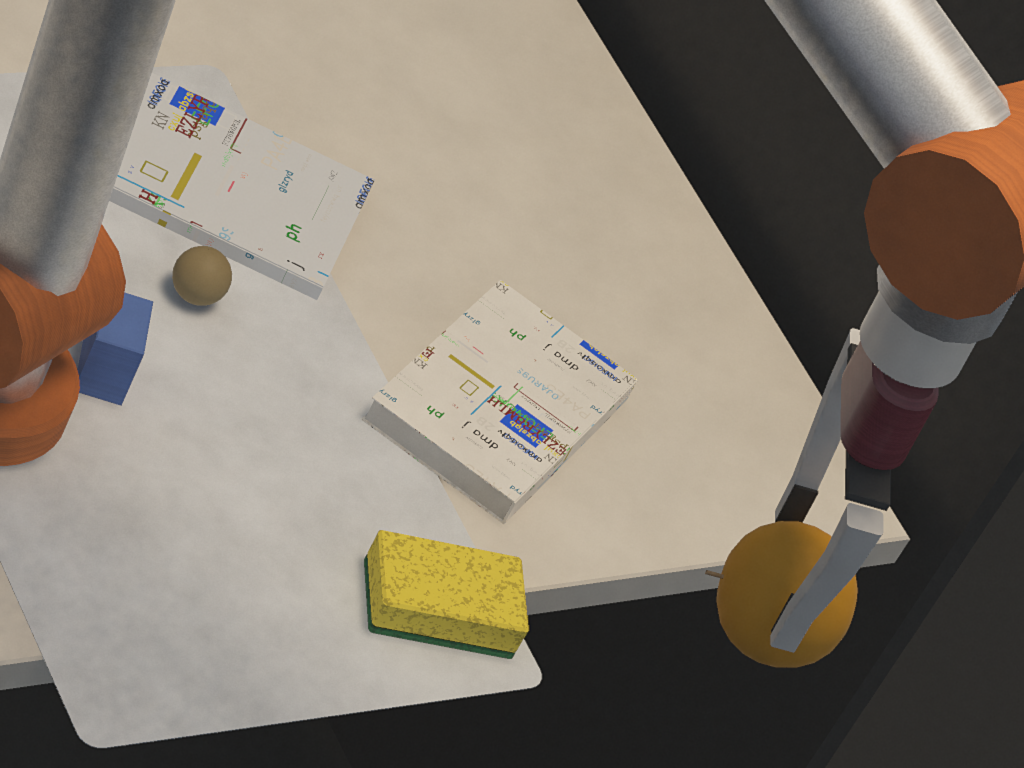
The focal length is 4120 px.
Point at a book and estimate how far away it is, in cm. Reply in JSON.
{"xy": [500, 401], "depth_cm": 275.7}
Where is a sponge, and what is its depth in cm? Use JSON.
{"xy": [445, 594], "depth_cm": 260.3}
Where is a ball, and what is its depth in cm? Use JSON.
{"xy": [202, 275], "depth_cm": 271.8}
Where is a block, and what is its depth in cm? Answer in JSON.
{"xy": [115, 352], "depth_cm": 262.2}
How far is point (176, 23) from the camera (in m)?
2.94
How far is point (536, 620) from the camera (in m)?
3.32
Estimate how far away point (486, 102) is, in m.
3.01
